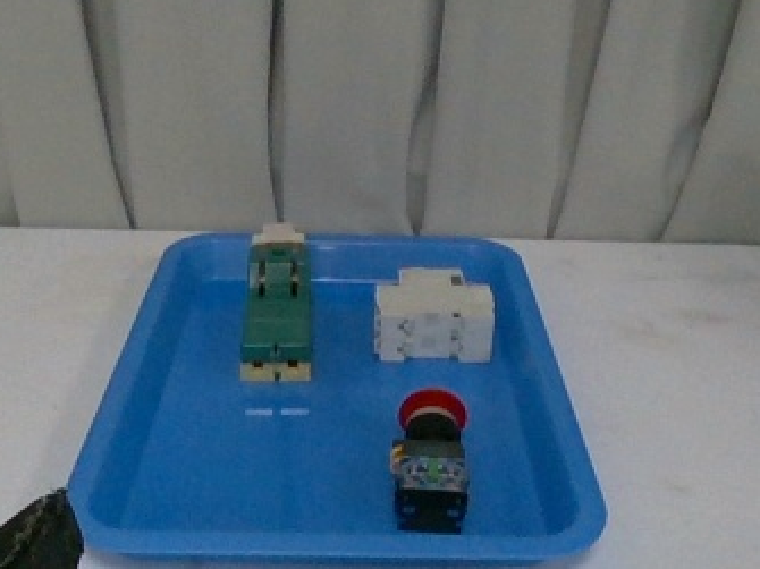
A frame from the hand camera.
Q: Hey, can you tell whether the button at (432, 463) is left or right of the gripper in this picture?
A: Right.
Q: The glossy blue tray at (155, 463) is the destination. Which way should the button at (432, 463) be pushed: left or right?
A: Left.
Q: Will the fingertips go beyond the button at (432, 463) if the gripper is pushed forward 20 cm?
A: No.
